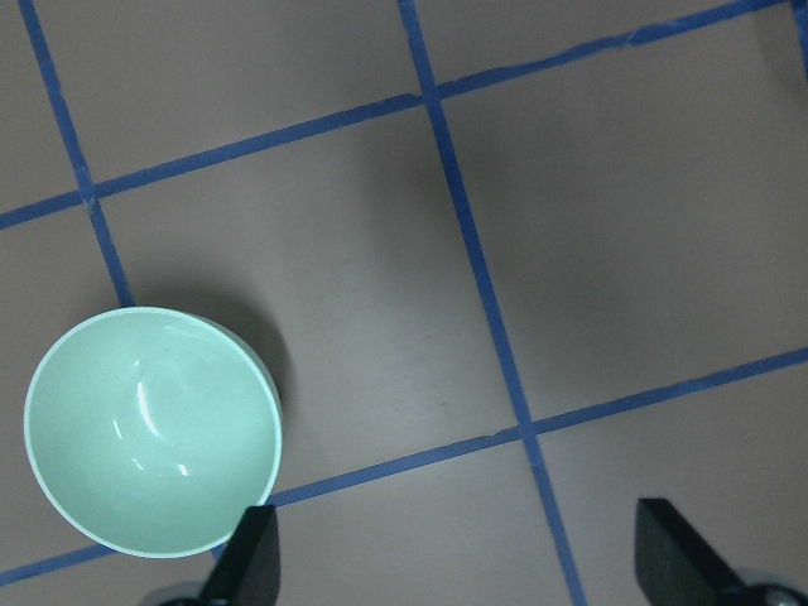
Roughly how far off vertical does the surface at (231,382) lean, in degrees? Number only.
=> 85
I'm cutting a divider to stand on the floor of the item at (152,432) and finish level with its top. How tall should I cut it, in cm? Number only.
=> 6
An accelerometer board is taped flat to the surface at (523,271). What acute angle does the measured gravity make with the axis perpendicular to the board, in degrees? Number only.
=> 0
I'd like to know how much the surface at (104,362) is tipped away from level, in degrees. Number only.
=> 62
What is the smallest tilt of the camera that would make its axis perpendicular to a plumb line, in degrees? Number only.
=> 84
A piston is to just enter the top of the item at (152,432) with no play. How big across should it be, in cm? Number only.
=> 14
